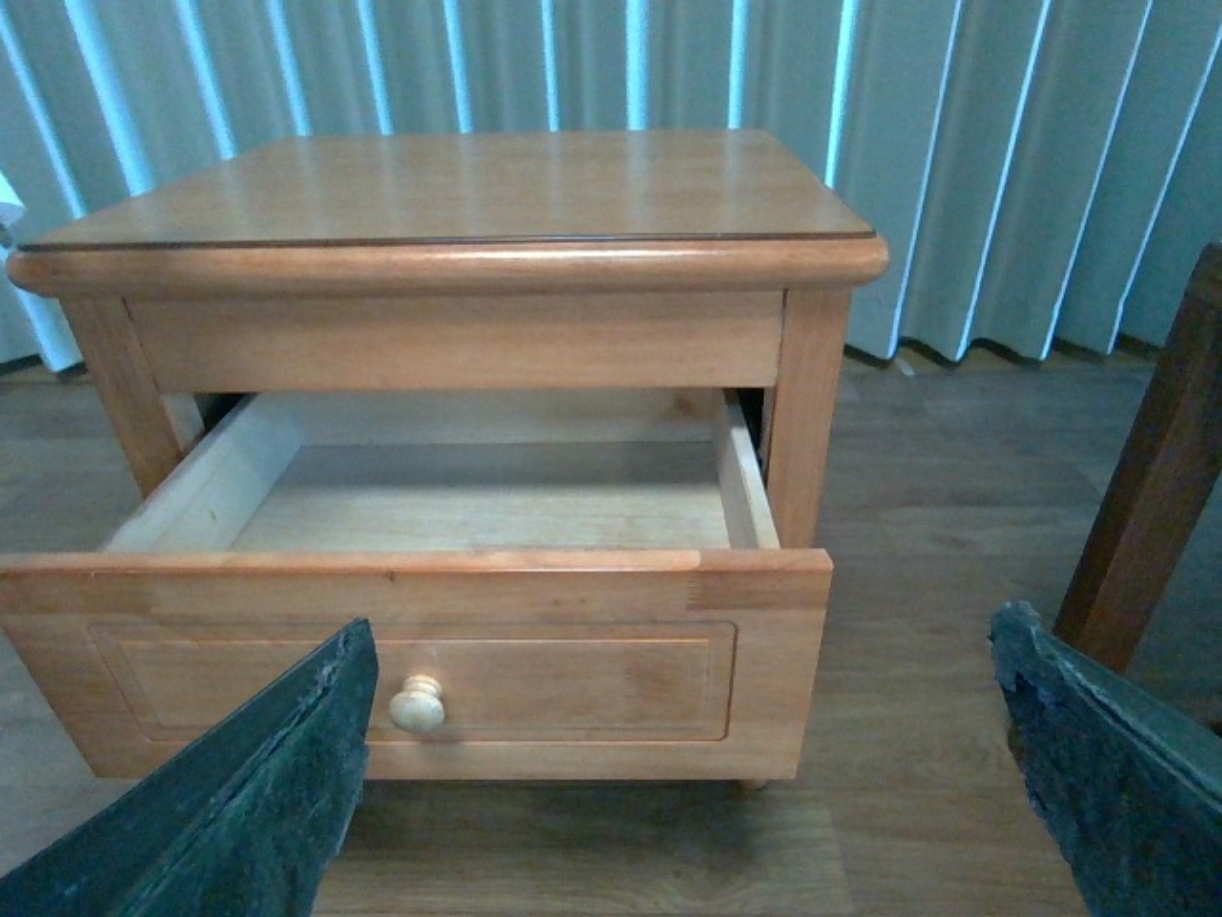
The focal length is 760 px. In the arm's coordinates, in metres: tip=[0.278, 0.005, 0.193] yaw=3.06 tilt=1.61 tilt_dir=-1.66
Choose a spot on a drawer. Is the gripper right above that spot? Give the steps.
Drawer: at (554, 554)
Where the gripper would land: below the picture
Error right in the picture ≈ -0.036 m
Error up in the picture ≈ 0.191 m
Picture right, in the arm's axes = (cos(yaw), sin(yaw)) = (cos(3.06), sin(3.06)) = (-0.997, 0.082)
Picture up, in the arm's axes = (-sin(yaw), cos(yaw)) = (-0.082, -0.997)
Move = error right · picture right + error up · picture up = -0.036 · (-0.997, 0.082) + 0.191 · (-0.082, -0.997) = (0.020, -0.193) m
Target = tip + move = (0.278, 0.005) + (0.020, -0.193) = (0.298, -0.188) m
Length of the move = √(0.020² + (-0.193)²) = 0.194 m
Lined up (within 0.02 m)? 0.194 ≥ 0.02, so no
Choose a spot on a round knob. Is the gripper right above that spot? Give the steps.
Round knob: at (417, 711)
Where the gripper would land: below the picture
Error right in the picture ≈ -0.100 m
Error up in the picture ≈ 0.167 m
Picture right, in the arm's axes = (cos(yaw), sin(yaw)) = (cos(3.06), sin(3.06)) = (-0.997, 0.082)
Picture up, in the arm's axes = (-sin(yaw), cos(yaw)) = (-0.082, -0.997)
Move = error right · picture right + error up · picture up = -0.100 · (-0.997, 0.082) + 0.167 · (-0.082, -0.997) = (0.086, -0.175) m
Target = tip + move = (0.278, 0.005) + (0.086, -0.175) = (0.364, -0.170) m
Length of the move = √(0.086² + (-0.175)²) = 0.195 m
Lined up (within 0.02 m)? 0.195 ≥ 0.02, so no
